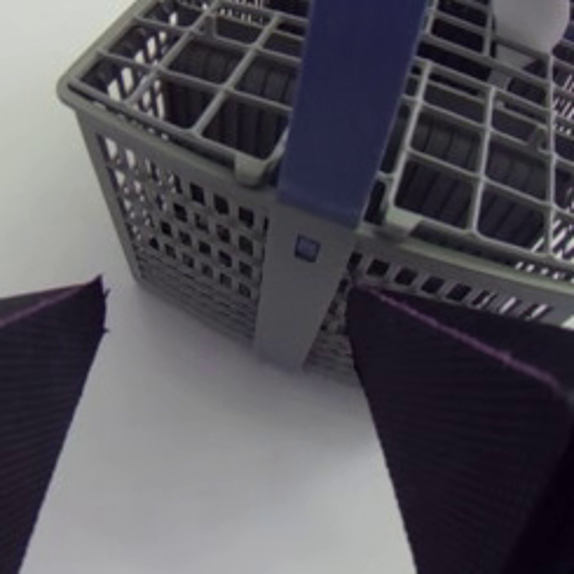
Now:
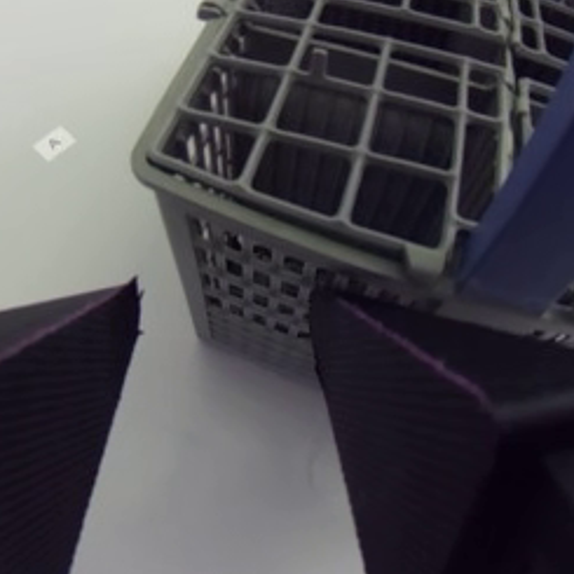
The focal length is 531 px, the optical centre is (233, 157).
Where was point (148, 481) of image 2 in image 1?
[325, 549]
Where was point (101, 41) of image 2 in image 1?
hidden
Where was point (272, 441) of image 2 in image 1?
hidden
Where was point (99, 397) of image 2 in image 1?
on the gripper
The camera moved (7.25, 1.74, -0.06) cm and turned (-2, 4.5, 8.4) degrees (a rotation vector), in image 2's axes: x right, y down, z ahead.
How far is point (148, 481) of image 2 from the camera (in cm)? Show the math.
Same point in image 1: (325, 549)
Lens distortion: too large to triangulate
Depth ≈ 16.4 cm
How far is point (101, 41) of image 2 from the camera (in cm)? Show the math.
Same point in image 1: hidden, so can't triangulate
Depth ≈ 30.2 cm
